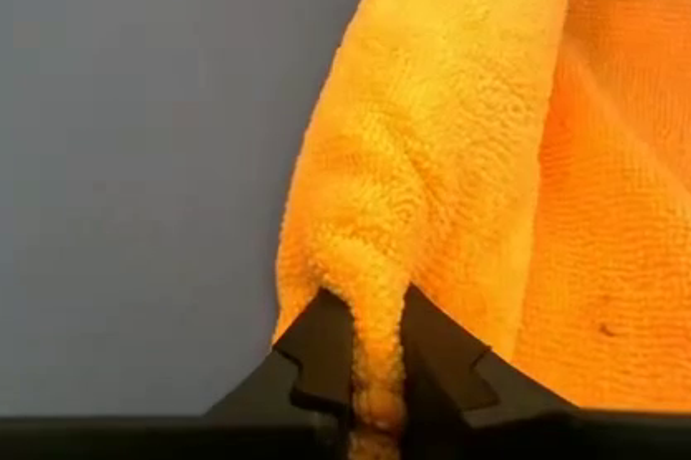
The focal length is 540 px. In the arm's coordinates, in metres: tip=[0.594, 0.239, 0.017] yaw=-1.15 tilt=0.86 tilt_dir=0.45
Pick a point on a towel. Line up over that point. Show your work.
Towel: at (671, 199)
Where the gripper would land: (362, 307)
Offset right in the picture ≈ 0.069 m
Offset up in the picture ≈ 0.024 m
Picture right, in the arm's axes = (cos(yaw), sin(yaw)) = (cos(-1.15), sin(-1.15)) = (0.408, -0.913)
Picture up, in the arm's axes = (-sin(yaw), cos(yaw)) = (0.913, 0.408)
Move = offset right × picture right + offset up × picture up = 0.069 × (0.408, -0.913) + 0.024 × (0.913, 0.408) = (0.050, -0.053) m
Target = tip + move = (0.594, 0.239) + (0.050, -0.053) = (0.644, 0.186) m
Distance to move = √(0.050² + (-0.053)²) = 0.073 m
Lined up to begin with (within 0.02 m)? 0.073 ≥ 0.02, so no
